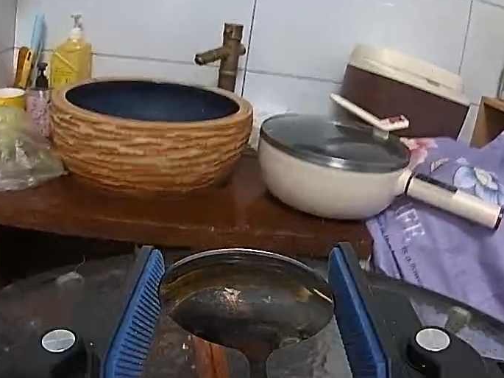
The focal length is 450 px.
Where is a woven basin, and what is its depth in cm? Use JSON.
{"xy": [137, 135], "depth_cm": 67.5}
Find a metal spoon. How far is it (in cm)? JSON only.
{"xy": [251, 302], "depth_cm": 11.0}
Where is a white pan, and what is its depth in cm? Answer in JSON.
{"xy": [321, 165], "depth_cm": 71.4}
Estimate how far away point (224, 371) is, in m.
0.186
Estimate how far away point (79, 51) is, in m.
0.986
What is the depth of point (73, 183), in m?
0.762
